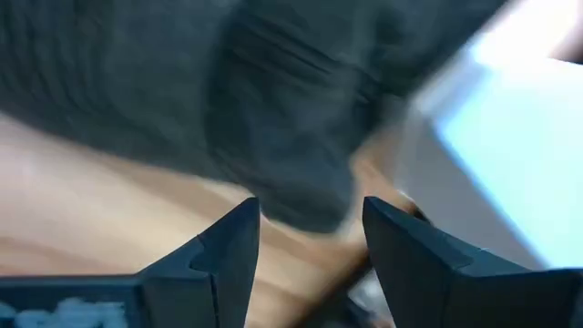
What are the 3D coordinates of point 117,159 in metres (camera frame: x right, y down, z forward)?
(-0.105, -0.003, 0.181)

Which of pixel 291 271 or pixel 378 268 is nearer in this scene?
pixel 378 268

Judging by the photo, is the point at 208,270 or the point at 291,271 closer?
the point at 208,270

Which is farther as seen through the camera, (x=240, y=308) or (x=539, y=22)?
(x=539, y=22)

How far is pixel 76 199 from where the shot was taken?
0.589ft

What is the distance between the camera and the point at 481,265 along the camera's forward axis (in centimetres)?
6.1

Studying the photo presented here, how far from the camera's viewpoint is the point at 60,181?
0.560 feet

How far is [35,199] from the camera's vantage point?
17.0 centimetres

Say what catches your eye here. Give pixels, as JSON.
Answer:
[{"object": "blurred hat", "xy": [273, 108]}]

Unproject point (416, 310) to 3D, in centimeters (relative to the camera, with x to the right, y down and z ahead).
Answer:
(3.2, 3.6, 7.3)

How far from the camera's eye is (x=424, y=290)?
6.9 centimetres

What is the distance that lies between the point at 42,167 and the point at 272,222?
0.530ft

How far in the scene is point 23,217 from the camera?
172 millimetres

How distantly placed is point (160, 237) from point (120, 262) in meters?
0.034

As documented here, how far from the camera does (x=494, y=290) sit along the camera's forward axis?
0.049m

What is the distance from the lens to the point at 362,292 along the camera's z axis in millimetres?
292

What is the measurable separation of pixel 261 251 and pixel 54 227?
0.155 m
